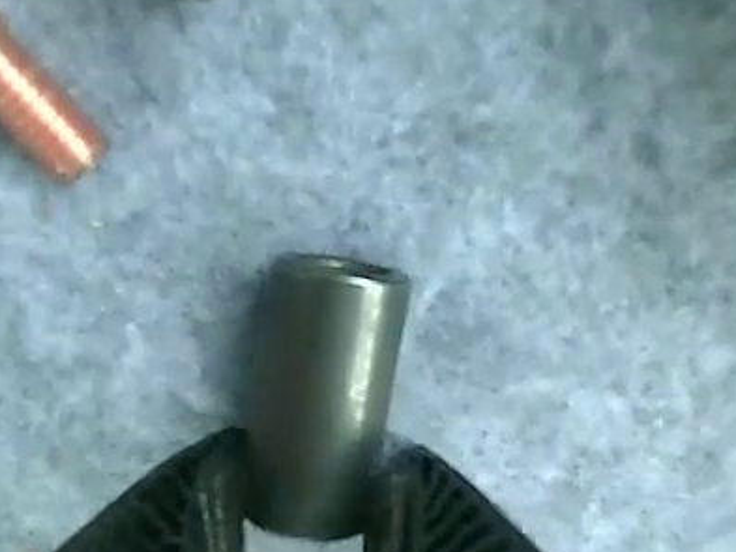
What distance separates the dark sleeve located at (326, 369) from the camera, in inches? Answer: 4.1 in.
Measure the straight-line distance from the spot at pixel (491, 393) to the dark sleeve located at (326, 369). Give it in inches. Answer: 1.2 in.
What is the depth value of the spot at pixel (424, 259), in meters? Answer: 0.115 m.
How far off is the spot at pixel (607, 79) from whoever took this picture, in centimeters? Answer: 10.8 cm.
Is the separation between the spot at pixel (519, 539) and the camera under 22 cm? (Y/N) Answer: Y.
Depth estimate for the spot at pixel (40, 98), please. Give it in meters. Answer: 0.101 m.
